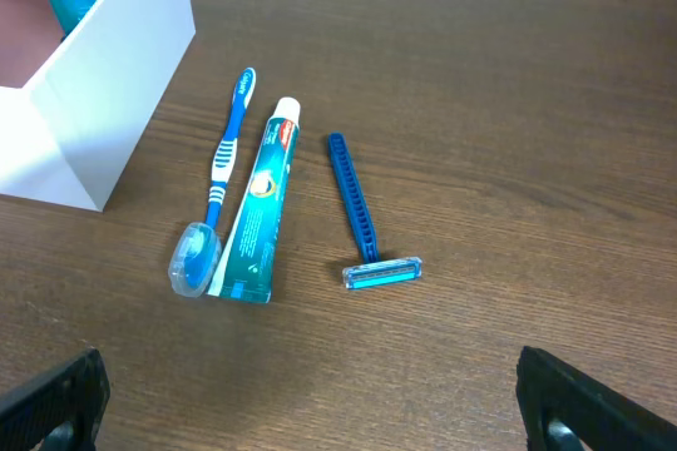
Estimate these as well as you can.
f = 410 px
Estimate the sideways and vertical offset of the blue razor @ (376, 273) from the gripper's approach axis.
39 millimetres to the right; 44 millimetres down

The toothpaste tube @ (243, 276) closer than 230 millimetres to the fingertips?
yes

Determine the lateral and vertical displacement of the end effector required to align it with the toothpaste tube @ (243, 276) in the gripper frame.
32 millimetres to the left; 46 millimetres down

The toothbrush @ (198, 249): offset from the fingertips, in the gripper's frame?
55 millimetres to the left; 31 millimetres down; 118 millimetres forward

